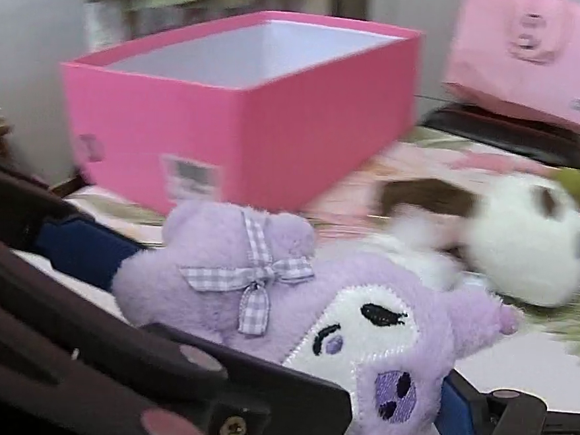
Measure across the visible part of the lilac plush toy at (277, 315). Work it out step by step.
Actual size ≈ 8.7 cm
Endpoints: (164, 226), (422, 431)
Apparent size = sqrt((422 - 164)^2 + (431 - 226)^2) = 330 px
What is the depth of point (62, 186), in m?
1.572
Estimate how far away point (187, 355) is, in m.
0.073
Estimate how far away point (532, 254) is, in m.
0.252
